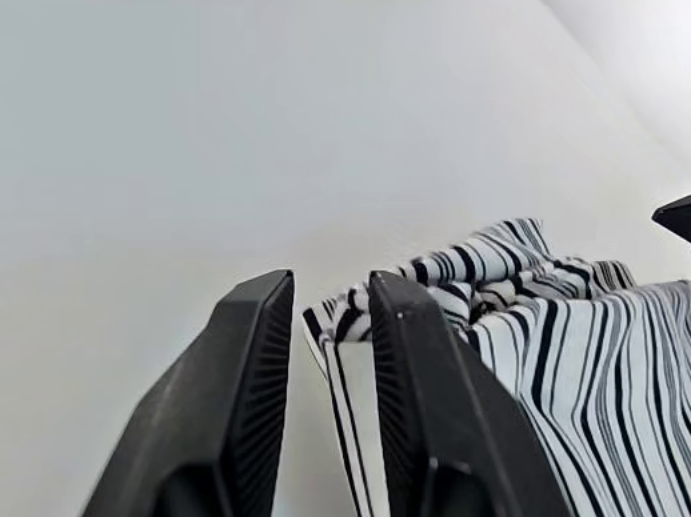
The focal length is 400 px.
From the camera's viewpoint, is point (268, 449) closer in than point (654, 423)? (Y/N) Y
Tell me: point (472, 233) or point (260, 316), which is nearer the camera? point (260, 316)
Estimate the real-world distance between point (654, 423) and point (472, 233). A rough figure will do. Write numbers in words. thirteen centimetres
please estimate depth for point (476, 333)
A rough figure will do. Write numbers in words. seventeen centimetres
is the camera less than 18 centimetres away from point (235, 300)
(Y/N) Y
